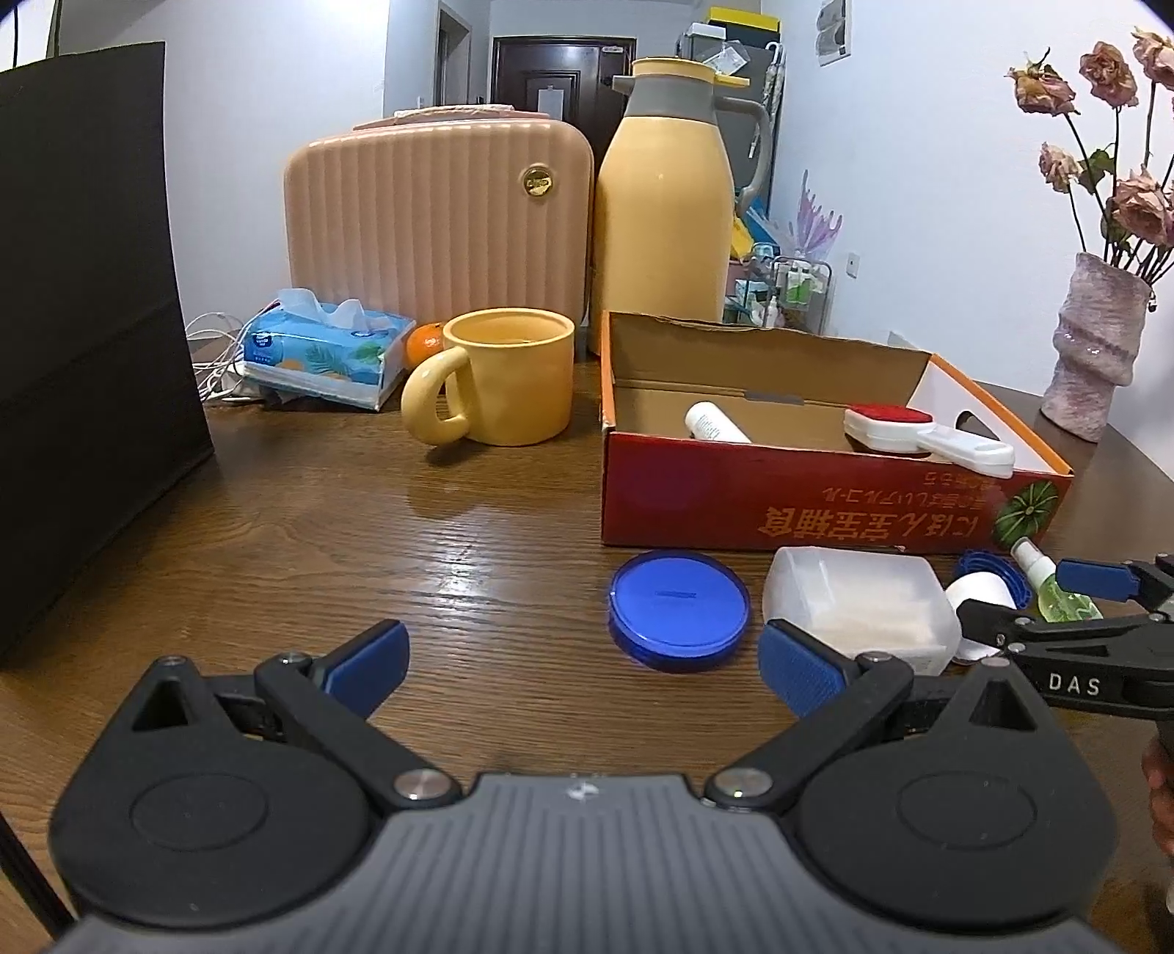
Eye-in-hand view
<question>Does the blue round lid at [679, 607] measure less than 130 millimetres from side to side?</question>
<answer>Yes</answer>
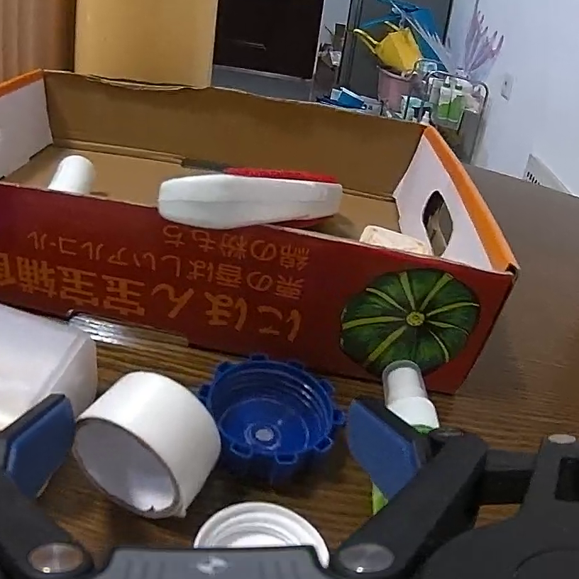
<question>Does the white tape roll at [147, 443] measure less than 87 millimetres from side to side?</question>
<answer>Yes</answer>
